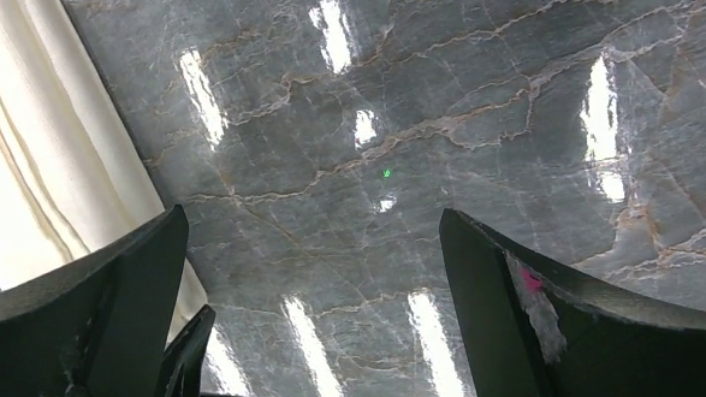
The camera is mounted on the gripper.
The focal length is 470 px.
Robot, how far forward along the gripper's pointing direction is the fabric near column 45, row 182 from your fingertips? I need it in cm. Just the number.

9.1

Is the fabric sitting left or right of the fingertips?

left

